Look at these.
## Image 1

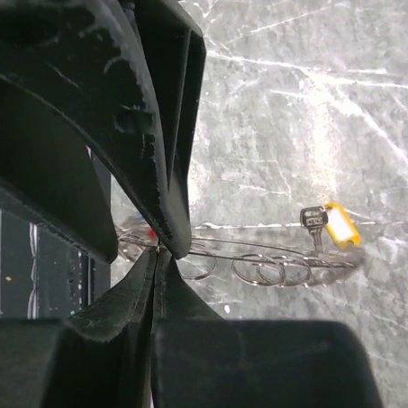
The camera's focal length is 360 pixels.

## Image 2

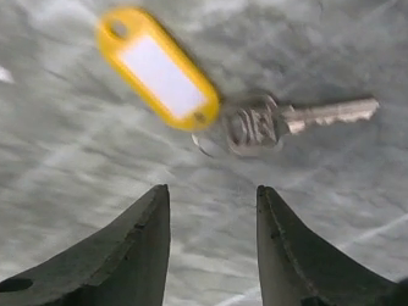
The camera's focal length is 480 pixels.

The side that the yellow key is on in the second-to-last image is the right.
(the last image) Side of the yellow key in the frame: left.
